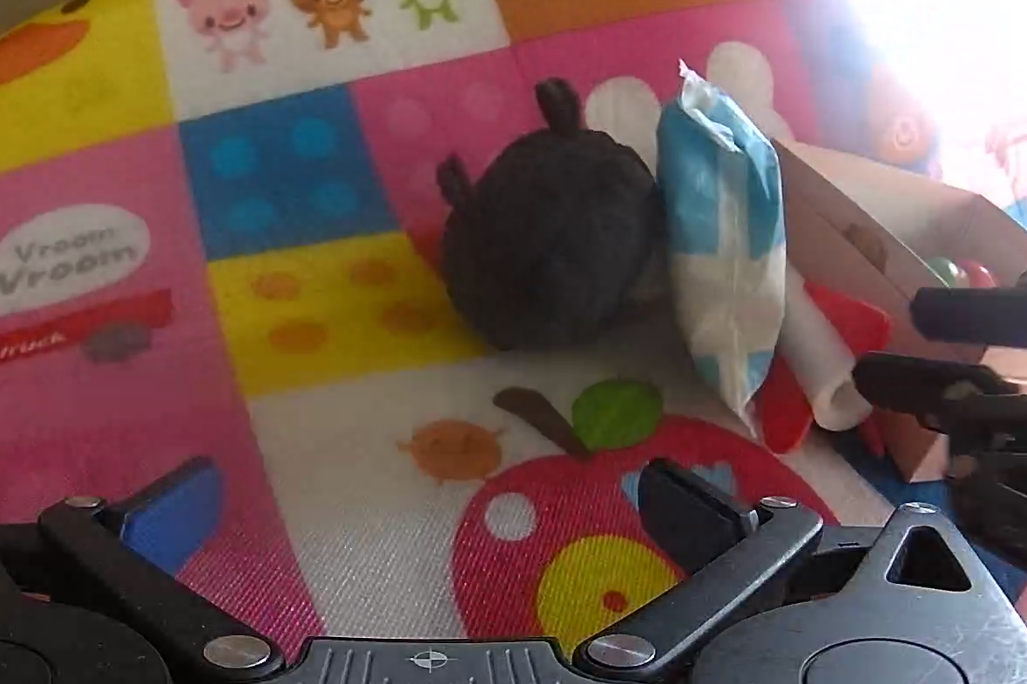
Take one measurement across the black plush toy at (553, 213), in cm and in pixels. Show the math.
True size: about 8.4 cm
Edge pixels: (457, 309), (623, 145)
Apparent size = sqrt((623 - 457)^2 + (309 - 145)^2) = 233 px
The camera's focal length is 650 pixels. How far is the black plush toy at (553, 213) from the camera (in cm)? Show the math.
Distance from the camera = focal length * true size / apparent size = 650 * 8.4 / 233 = 23.4 cm
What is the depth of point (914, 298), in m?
0.198
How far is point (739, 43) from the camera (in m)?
0.354
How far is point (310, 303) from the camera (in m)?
0.260
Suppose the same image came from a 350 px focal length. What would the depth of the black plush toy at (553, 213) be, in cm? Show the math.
Distance from the camera = focal length * true size / apparent size = 350 * 8.4 / 233 = 12.6 cm
